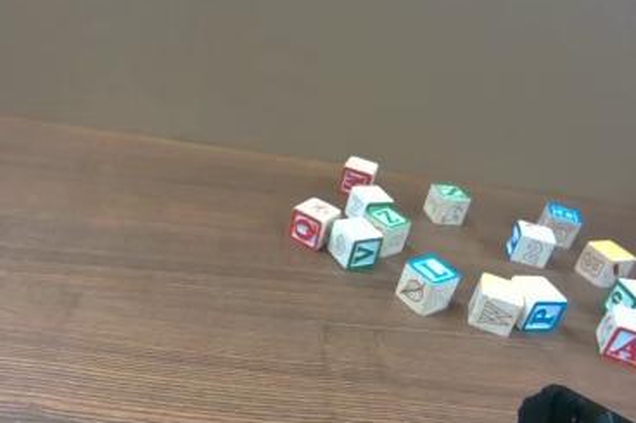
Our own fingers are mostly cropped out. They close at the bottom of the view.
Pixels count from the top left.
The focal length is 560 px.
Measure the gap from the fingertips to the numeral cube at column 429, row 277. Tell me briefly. 333 mm, roughly.
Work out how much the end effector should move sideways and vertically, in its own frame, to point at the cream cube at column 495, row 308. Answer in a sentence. Aligning the claw with the cream cube at column 495, row 308 in the end effector's frame takes 165 mm to the right and 162 mm down.
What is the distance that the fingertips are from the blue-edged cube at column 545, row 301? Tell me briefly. 372 mm in a straight line.
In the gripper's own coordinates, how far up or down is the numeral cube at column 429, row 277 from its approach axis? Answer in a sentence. The gripper's vertical error to the numeral cube at column 429, row 277, expressed in its own frame, is 145 mm down.
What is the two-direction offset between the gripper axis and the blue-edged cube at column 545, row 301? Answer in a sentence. Go 204 mm to the right and 161 mm down.
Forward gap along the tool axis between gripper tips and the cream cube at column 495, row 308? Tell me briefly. 260 mm or so.
